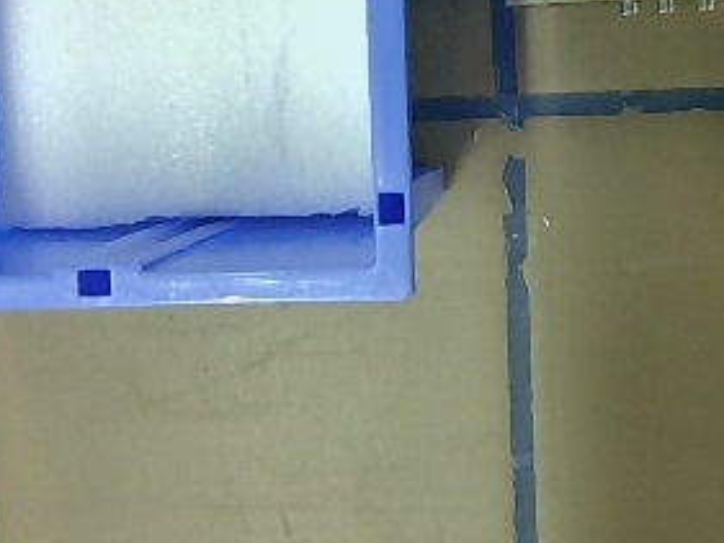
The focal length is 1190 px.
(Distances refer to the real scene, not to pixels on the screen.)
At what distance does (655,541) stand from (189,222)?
243 millimetres

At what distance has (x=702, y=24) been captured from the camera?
1.595ft

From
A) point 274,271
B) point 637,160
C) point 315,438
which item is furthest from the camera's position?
point 315,438

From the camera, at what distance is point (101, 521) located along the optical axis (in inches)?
21.87

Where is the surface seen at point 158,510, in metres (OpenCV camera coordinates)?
(-0.087, 0.104, 0.551)

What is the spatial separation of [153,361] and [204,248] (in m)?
0.12

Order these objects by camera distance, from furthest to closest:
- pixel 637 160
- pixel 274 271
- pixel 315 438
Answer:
pixel 315 438, pixel 637 160, pixel 274 271

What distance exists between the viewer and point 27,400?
55.2 centimetres

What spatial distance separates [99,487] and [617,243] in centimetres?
25.1

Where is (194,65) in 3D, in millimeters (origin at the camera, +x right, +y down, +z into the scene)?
(-66, -82, 483)

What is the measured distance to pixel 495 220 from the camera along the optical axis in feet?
1.68

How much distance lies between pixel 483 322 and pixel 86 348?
0.17m

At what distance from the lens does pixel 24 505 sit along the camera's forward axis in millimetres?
559

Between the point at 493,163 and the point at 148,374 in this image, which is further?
the point at 148,374

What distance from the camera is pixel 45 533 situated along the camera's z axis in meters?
0.56

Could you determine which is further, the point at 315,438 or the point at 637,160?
the point at 315,438

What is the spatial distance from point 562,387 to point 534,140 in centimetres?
10.9

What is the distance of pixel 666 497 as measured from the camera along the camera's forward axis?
519 mm

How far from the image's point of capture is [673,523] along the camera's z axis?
1.707 ft

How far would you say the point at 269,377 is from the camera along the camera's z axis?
21.07 inches

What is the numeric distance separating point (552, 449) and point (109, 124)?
23.1 cm

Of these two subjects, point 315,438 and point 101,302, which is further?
point 315,438

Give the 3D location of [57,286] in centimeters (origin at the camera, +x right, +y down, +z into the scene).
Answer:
(-9.4, 0.4, 39.2)
